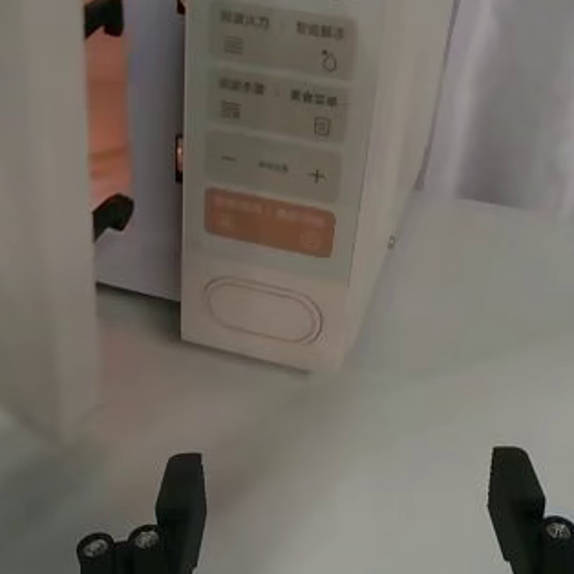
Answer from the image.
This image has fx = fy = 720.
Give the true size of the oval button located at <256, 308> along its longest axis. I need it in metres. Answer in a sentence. Lengthwise, the oval button located at <256, 308> comes in at around 0.057 metres.
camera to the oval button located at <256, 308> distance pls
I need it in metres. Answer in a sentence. In this image, the depth of the oval button located at <256, 308> is roughly 0.337 metres.
